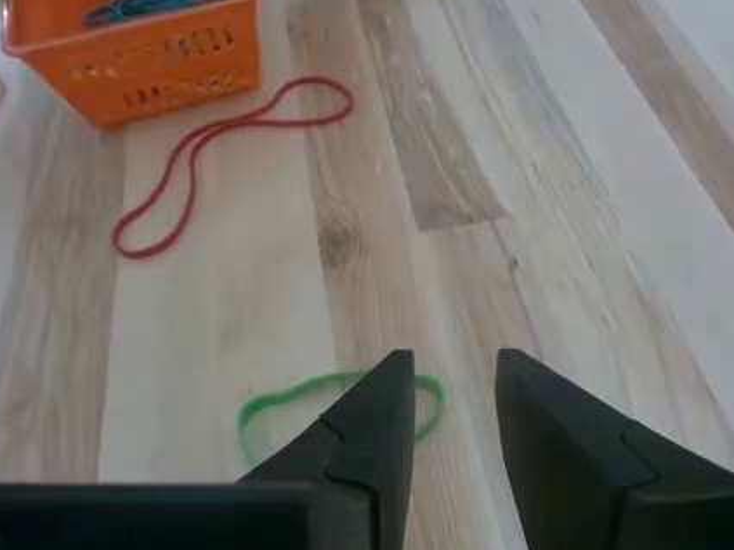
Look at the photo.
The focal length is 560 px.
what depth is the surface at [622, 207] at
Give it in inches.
It's 10 in away.
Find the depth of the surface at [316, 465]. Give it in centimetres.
Approximately 6 cm.
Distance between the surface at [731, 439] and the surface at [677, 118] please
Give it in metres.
Close to 0.16 m.
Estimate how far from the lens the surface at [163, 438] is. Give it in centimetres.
The depth is 21 cm.
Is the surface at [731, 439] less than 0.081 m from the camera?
No.
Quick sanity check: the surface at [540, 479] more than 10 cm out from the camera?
No.
